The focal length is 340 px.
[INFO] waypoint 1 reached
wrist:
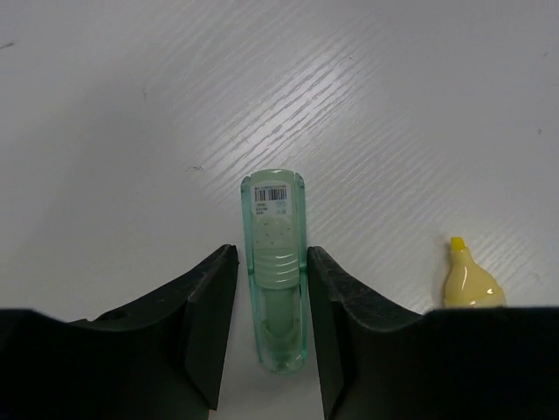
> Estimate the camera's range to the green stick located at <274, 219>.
13.7 cm
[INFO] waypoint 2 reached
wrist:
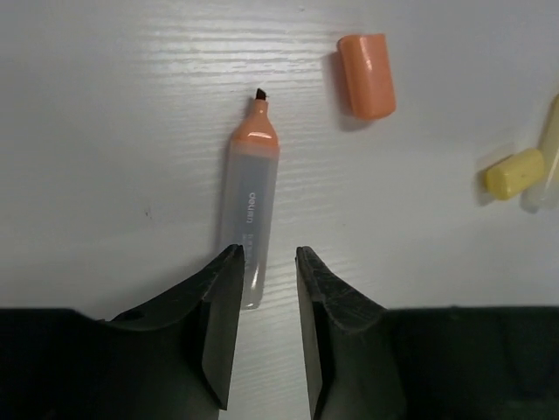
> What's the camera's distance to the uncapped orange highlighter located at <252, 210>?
16.4 cm
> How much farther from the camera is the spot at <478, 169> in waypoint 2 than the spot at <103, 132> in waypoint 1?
7.1 cm
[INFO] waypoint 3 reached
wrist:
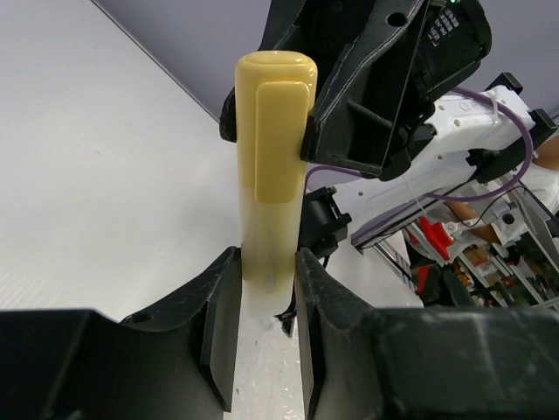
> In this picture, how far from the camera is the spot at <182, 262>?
42.2 cm
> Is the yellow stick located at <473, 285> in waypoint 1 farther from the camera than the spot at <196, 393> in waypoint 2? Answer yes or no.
yes
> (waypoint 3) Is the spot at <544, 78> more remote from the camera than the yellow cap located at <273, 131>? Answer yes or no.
yes
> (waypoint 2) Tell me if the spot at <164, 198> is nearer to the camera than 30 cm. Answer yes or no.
yes
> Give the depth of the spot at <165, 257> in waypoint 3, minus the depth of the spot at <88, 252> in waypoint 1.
25.7 cm
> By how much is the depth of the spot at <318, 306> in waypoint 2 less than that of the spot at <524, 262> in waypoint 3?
364.1 cm
